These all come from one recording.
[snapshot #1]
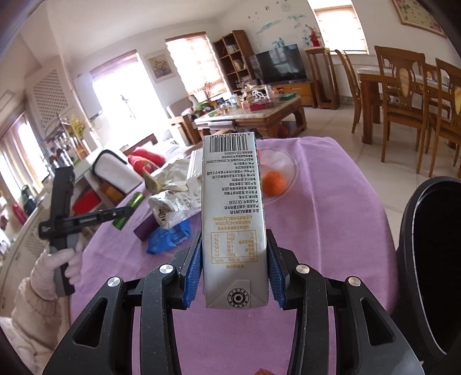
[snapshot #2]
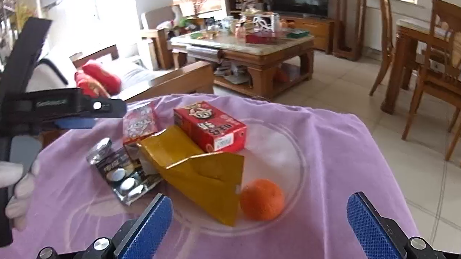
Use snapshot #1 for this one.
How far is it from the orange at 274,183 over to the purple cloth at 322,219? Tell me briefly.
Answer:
About 8.7 cm, straight-line.
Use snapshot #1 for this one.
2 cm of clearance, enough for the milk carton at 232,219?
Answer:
nope
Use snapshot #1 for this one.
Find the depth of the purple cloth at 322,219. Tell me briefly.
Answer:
Its depth is about 19.8 cm.
